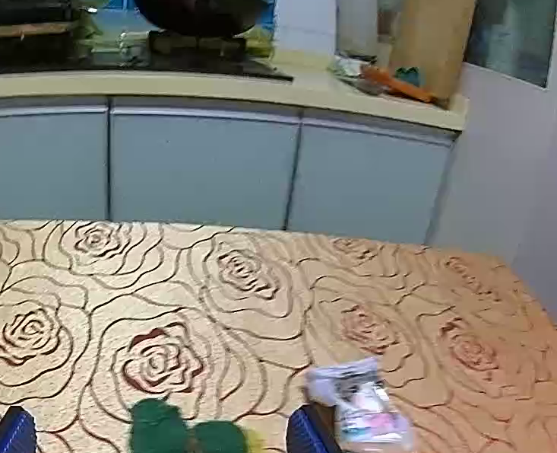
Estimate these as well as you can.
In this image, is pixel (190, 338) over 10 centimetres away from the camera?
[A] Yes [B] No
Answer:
A
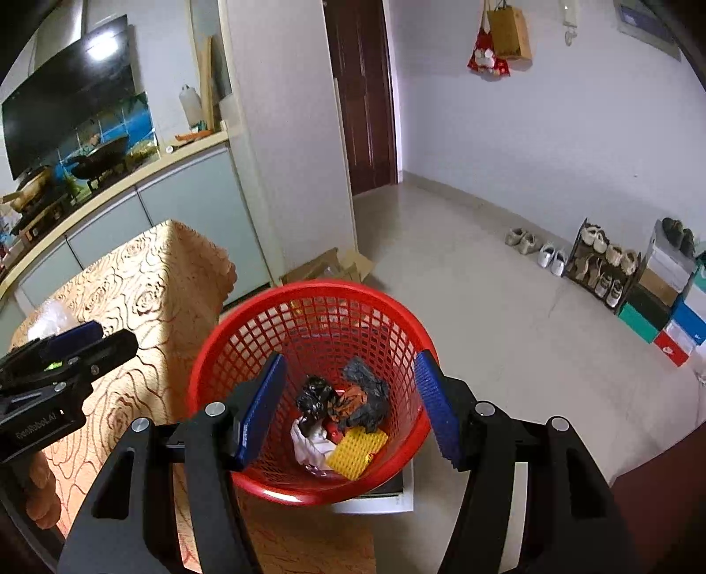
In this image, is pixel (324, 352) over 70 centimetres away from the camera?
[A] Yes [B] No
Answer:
B
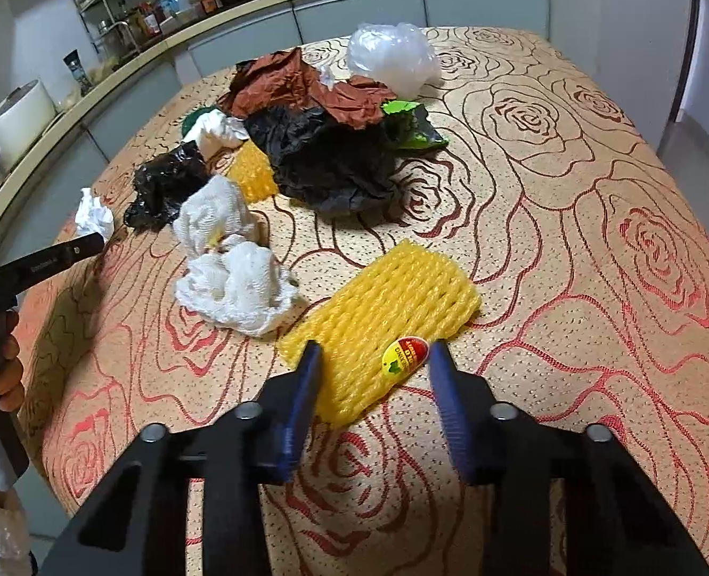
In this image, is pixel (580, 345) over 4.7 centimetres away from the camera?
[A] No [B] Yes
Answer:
B
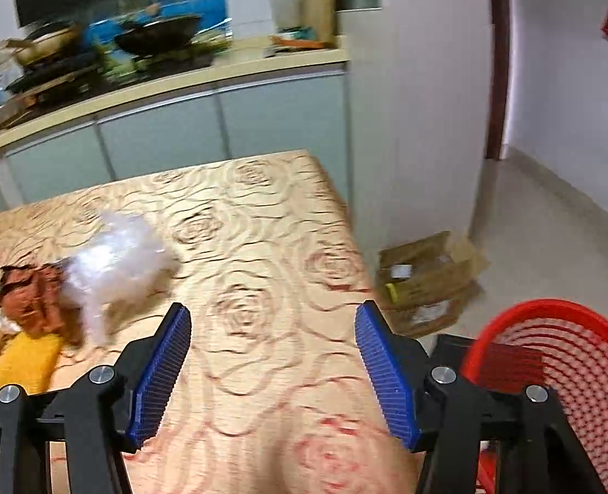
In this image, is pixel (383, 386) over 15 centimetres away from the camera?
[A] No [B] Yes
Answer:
A
